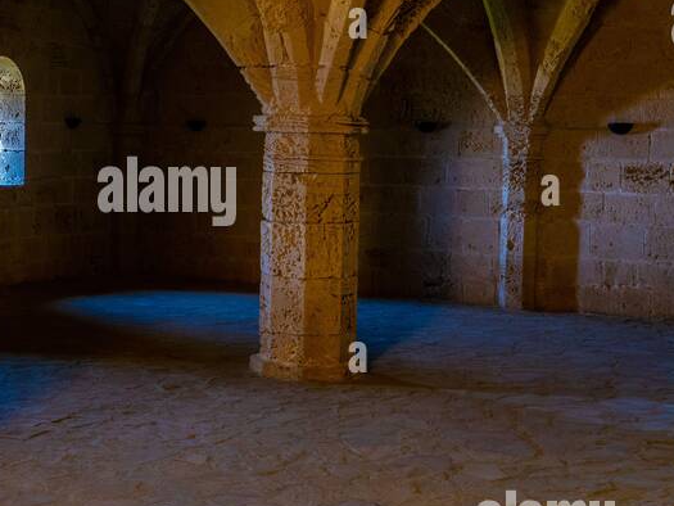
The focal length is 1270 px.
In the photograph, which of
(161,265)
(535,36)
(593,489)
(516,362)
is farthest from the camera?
(161,265)

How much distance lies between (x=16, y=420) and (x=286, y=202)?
2.23 m

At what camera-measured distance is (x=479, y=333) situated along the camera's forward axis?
989 cm

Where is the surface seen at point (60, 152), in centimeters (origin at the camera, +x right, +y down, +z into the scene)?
(-279, -102, 1258)

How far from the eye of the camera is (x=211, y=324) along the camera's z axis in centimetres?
993

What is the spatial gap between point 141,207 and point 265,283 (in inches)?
238

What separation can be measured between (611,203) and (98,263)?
210 inches

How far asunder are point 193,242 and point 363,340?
14.3 feet

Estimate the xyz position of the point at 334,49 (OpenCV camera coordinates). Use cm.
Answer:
(-2, -118, 738)

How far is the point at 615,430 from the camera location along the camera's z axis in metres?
6.56

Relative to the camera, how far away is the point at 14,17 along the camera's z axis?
11.6m

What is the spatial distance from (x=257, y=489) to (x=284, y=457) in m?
0.55

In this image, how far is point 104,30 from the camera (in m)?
12.8

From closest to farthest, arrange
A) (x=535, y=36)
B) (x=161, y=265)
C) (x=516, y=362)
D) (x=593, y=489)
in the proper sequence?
1. (x=593, y=489)
2. (x=516, y=362)
3. (x=535, y=36)
4. (x=161, y=265)

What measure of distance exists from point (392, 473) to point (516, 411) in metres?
1.55

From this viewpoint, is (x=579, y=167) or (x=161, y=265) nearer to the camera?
(x=579, y=167)

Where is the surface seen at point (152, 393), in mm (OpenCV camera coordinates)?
(-1038, 791, 7050)

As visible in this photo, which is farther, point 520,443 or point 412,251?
point 412,251

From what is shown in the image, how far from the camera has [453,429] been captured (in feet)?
21.1

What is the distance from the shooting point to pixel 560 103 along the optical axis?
443 inches

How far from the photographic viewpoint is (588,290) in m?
11.3

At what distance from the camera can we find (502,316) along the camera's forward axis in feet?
35.9

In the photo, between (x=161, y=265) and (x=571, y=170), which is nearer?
(x=571, y=170)
